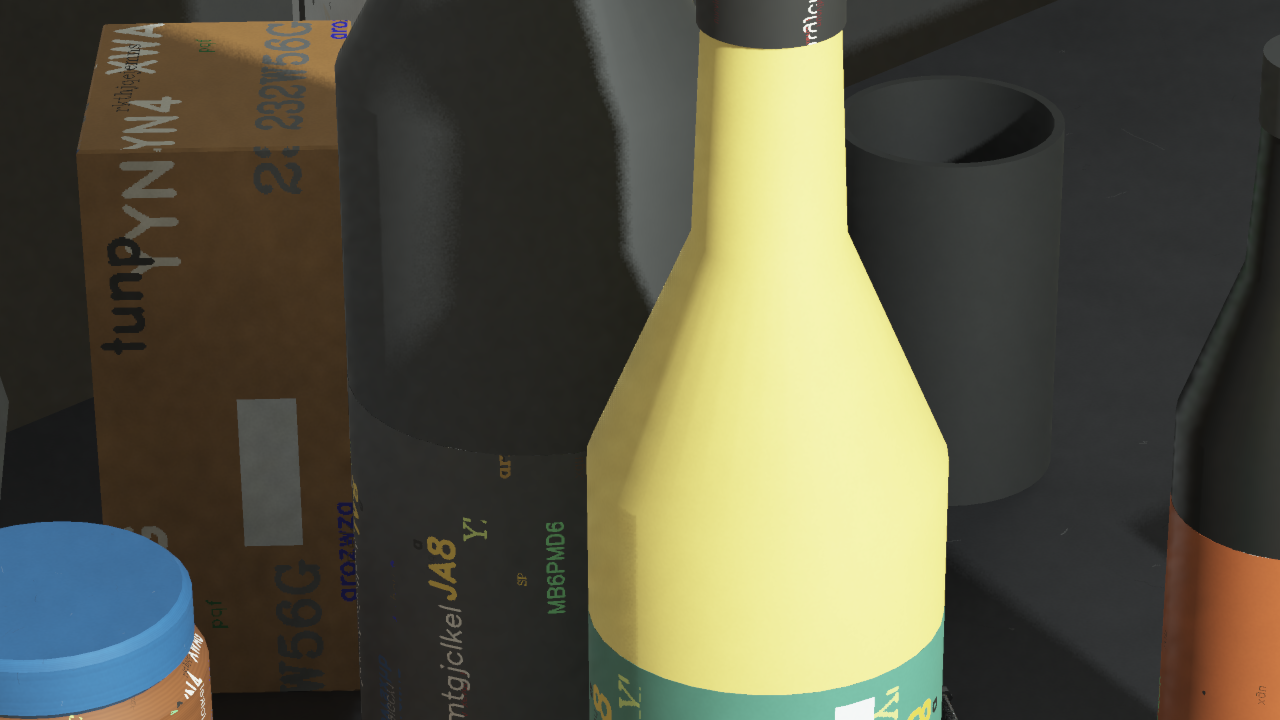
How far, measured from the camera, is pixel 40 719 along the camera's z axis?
3.028ft

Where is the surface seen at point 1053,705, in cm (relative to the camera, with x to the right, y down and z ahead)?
(11.3, 9.4, 114.7)

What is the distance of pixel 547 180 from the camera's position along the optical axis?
3.014ft

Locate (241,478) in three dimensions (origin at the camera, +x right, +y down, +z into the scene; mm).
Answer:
(-106, 32, 1124)

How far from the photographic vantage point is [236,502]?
3.698 ft

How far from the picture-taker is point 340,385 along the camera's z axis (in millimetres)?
1112

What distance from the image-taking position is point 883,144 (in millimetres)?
1257

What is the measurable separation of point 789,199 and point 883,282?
383 mm

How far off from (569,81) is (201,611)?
280mm

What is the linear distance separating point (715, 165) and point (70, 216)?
2.347ft

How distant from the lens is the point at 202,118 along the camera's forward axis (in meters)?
1.10

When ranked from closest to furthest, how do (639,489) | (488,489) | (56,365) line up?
(639,489), (488,489), (56,365)

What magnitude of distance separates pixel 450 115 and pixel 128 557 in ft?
0.42

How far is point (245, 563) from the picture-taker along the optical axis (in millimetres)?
1136

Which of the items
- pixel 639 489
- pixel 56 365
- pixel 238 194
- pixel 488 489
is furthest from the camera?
pixel 56 365

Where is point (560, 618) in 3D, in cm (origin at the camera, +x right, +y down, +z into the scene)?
(-1.8, 5.9, 96.9)

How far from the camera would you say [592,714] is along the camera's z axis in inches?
35.59

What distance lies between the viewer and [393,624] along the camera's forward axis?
987mm

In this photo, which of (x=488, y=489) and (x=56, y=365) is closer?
(x=488, y=489)

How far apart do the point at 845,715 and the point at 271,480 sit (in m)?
0.29

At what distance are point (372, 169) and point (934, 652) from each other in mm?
167

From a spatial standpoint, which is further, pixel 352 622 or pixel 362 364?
pixel 352 622

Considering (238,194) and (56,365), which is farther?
(56,365)
